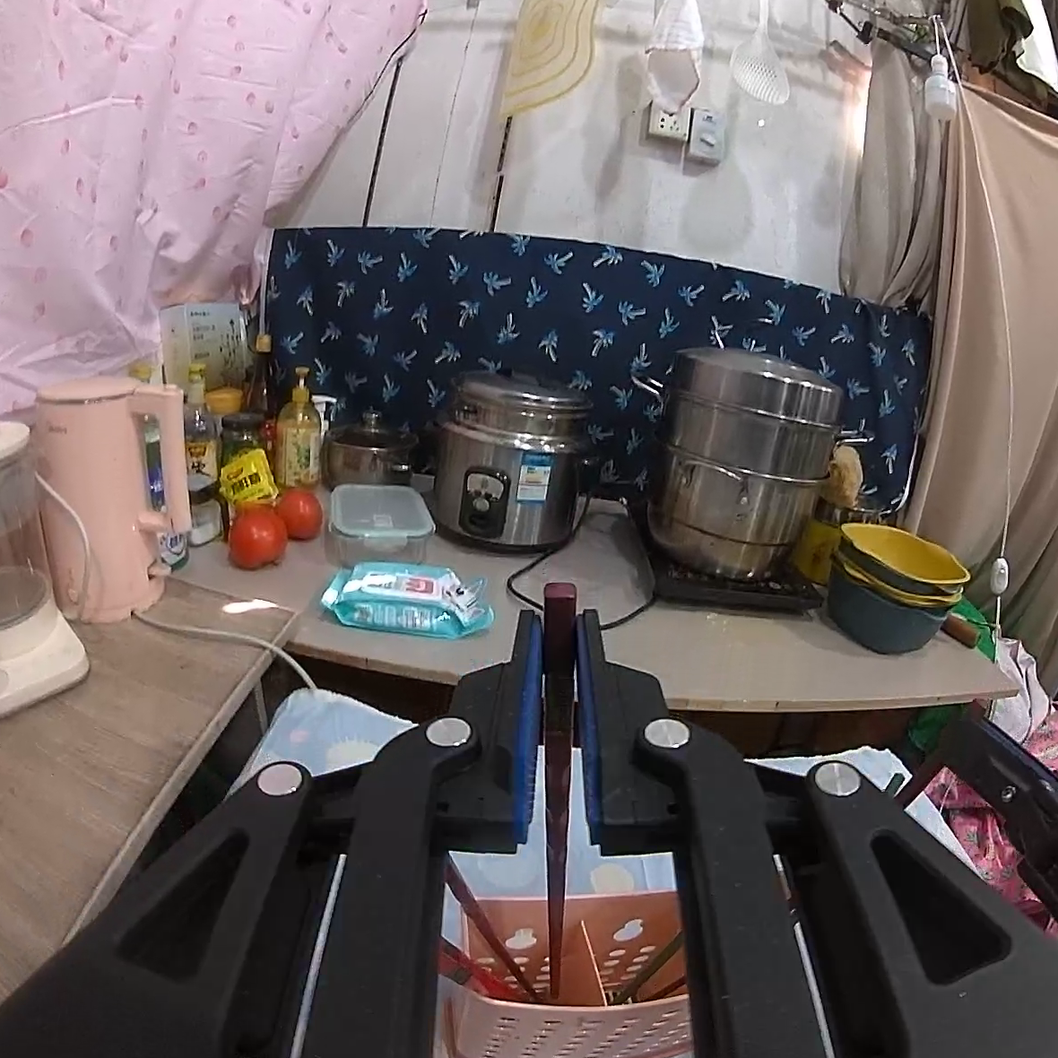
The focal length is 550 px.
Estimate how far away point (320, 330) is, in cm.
105.9
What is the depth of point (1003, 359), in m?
0.864
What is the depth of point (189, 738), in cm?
33.9
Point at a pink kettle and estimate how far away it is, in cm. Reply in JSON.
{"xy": [106, 527], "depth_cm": 41.5}
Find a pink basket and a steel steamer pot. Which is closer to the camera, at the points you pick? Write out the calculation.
Pink basket: pixel (624, 928), depth ~ 22.1 cm
Steel steamer pot: pixel (748, 435), depth ~ 72.4 cm
Comparison: 22.1 < 72.4
Closer: pink basket
